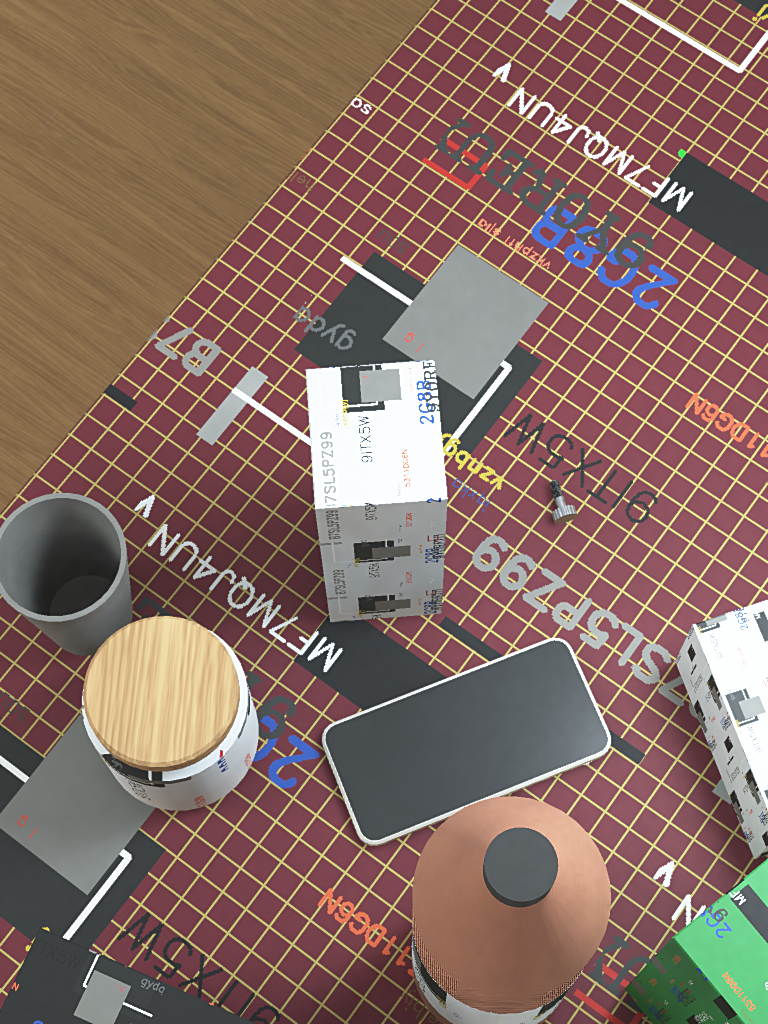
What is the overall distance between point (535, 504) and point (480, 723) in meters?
0.142

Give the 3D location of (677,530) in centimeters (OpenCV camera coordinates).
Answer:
(17.6, 1.1, 115.9)

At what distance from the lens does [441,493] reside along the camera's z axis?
960 mm

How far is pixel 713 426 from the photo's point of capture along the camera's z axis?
1.182 metres

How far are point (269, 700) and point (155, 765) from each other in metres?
0.131

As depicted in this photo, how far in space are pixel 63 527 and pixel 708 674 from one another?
369 mm

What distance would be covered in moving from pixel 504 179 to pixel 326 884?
1.522 feet

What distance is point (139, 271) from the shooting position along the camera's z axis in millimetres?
2280

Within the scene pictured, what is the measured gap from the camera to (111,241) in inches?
90.33

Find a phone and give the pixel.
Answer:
[465, 741]

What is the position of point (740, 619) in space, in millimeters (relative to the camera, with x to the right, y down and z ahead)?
(196, 59, 1060)

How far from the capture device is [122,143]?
2340 millimetres

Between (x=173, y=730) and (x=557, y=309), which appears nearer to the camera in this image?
(x=173, y=730)

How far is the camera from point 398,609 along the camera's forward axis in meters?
1.128

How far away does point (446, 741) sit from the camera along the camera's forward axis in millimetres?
1108

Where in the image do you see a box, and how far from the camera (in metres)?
(379, 488), 0.961 metres

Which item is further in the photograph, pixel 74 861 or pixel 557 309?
pixel 557 309

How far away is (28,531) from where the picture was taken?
107.5 cm

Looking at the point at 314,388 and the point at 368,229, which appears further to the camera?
the point at 368,229
